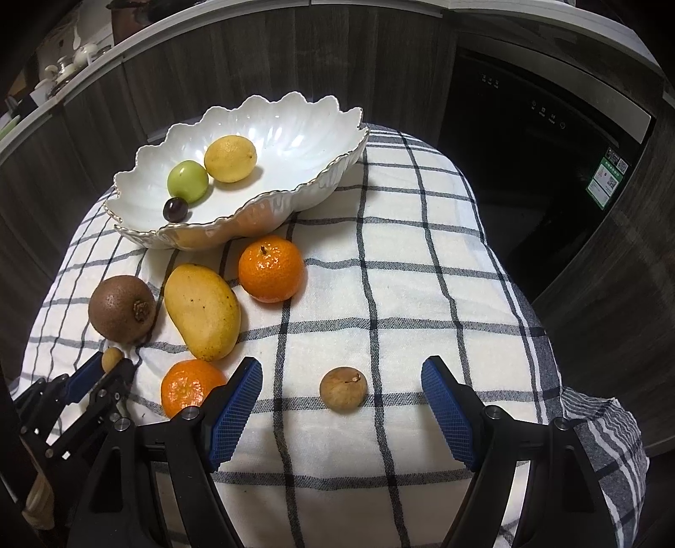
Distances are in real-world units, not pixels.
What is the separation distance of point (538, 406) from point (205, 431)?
20.5cm

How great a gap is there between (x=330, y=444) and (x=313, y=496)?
0.036 metres

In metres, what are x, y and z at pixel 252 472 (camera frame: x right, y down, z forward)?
(-0.053, 0.108, 0.121)

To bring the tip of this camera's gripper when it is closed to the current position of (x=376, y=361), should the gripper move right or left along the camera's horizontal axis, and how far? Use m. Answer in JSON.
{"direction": "right", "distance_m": 0.022}

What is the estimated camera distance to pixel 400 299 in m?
0.188

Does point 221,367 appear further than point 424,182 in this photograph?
No

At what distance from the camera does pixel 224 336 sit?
0.148m

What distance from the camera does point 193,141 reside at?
10.94 inches

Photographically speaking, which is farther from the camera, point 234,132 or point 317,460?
point 234,132

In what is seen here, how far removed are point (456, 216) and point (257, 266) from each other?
7.82 inches

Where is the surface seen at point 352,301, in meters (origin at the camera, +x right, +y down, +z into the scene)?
(0.008, 0.007, 0.188)

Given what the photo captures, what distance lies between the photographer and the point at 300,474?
0.122 m

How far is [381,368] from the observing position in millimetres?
160

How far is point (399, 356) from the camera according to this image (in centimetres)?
16.4

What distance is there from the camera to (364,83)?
0.578 m

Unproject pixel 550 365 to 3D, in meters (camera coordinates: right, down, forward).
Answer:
(0.169, 0.060, 0.153)

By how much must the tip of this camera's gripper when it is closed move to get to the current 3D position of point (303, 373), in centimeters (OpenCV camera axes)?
(-2.5, 1.6, 3.0)

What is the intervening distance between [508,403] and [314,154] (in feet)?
1.026

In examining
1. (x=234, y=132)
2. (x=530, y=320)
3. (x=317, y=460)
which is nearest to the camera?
(x=317, y=460)

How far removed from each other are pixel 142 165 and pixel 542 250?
2.235 feet

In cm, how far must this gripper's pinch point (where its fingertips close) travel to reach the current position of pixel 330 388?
1.8

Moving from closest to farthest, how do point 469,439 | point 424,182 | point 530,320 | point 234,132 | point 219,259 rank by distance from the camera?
point 469,439
point 530,320
point 219,259
point 424,182
point 234,132

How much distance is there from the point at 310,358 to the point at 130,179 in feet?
0.948

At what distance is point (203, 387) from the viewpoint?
0.119 meters

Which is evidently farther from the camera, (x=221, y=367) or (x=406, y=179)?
(x=406, y=179)

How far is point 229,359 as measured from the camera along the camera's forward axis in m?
0.162

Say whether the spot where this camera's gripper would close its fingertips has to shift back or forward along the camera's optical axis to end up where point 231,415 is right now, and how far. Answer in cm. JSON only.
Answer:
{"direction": "back", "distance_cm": 5.0}
